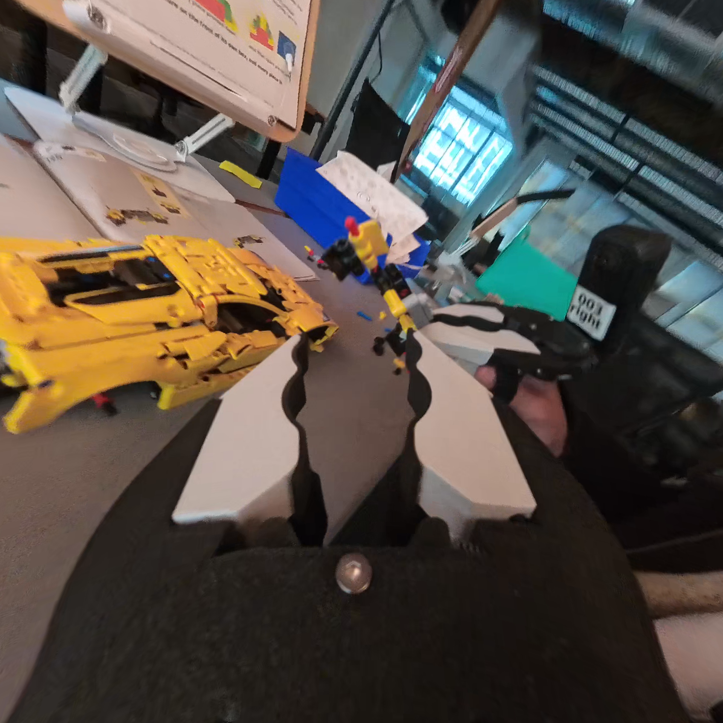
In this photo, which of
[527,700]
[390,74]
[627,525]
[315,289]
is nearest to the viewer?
[527,700]

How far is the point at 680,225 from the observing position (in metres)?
4.66

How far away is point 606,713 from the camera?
37 mm

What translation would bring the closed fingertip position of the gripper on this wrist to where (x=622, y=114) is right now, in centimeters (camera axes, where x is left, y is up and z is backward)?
(-346.1, 326.2, -387.4)

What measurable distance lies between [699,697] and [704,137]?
603.2 cm

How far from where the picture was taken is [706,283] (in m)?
4.83

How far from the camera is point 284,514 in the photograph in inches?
2.75

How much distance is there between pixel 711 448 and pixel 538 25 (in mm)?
5459

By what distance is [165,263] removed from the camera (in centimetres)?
19.3

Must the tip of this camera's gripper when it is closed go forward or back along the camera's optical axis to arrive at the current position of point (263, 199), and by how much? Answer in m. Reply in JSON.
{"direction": "forward", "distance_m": 0.447}

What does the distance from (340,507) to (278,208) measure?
592mm

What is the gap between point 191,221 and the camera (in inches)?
14.44

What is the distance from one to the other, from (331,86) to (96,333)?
5.27 m

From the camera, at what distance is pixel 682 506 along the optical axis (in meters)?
0.23

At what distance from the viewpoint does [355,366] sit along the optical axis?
14.07 inches

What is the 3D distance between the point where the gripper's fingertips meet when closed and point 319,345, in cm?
18.4

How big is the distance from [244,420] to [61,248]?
0.614 feet

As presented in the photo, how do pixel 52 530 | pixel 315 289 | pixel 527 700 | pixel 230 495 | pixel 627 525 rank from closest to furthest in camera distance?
pixel 527 700 < pixel 230 495 < pixel 52 530 < pixel 627 525 < pixel 315 289

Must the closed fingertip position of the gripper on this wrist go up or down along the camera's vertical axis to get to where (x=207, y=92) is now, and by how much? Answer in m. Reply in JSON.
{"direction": "up", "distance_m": 0.292}

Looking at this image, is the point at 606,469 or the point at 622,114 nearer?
the point at 606,469

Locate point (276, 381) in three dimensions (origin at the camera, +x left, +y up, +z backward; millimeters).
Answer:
(28, -6, -99)

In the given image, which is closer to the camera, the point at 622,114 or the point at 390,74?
the point at 622,114

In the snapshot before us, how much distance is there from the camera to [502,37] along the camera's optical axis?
4.29m

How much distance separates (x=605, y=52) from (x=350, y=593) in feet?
19.66

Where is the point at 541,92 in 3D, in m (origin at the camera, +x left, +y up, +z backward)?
(-2.727, 4.086, -4.600)

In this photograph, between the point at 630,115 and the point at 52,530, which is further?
the point at 630,115

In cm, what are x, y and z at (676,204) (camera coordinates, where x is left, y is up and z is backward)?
(-462.3, 229.9, -444.7)
